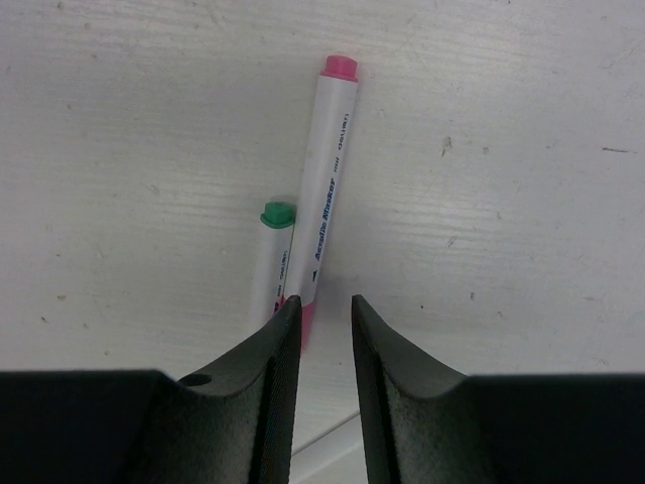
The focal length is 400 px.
Measure how much further back point [137, 359] is relative to point [310, 94]. Use a full sentence. Answer: Relative to the camera, point [137, 359] is deeper than point [310, 94] by 4.3 centimeters.
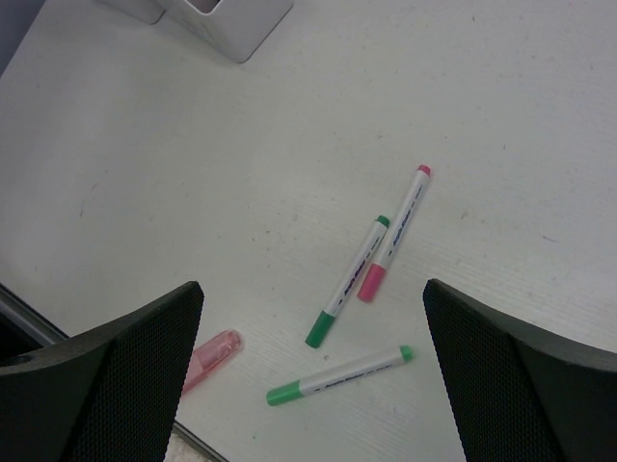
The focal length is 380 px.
Measure how much further back point [140, 47] is relative to point [251, 213]. Use a full sentence. Answer: Relative to the camera, point [140, 47] is deeper than point [251, 213] by 9.8 centimeters.
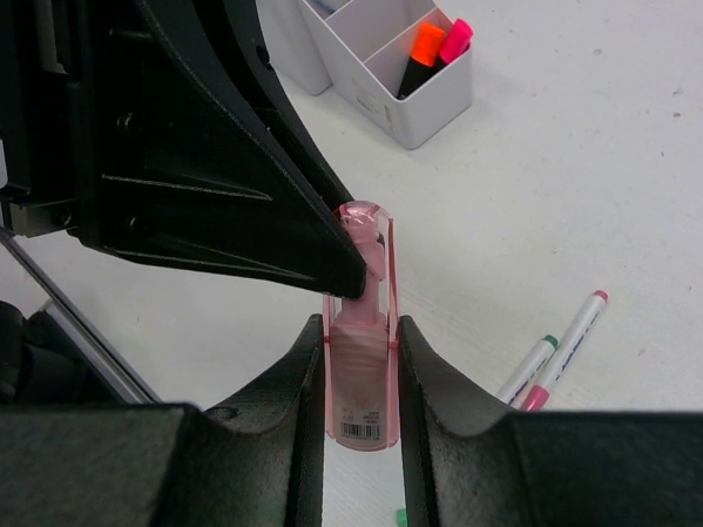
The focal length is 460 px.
Measure how much further back point [146, 335] is relative to point [230, 90]. Use a full sentence. Answer: Relative to the camera, point [146, 335] is deeper than point [230, 90] by 33.8 centimeters.
